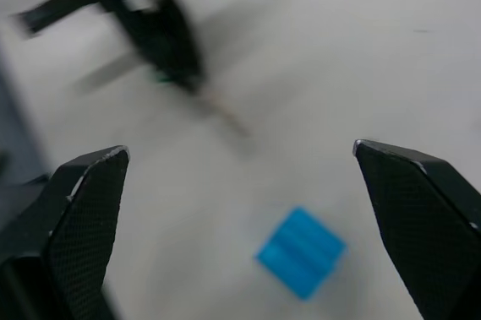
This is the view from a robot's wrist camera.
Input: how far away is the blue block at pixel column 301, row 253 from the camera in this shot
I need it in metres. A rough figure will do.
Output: ~0.14 m
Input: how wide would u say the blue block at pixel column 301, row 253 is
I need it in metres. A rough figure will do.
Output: ~0.03 m
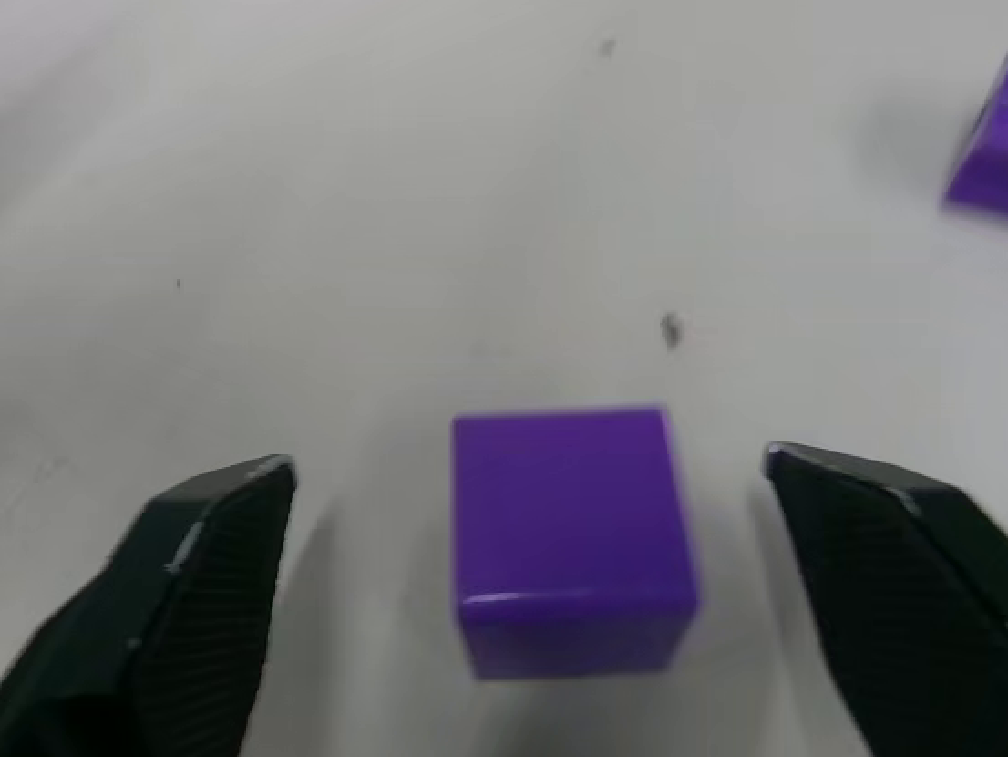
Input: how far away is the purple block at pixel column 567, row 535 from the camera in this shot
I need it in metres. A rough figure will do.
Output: ~0.09 m
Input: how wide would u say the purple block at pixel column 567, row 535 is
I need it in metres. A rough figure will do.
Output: ~0.03 m
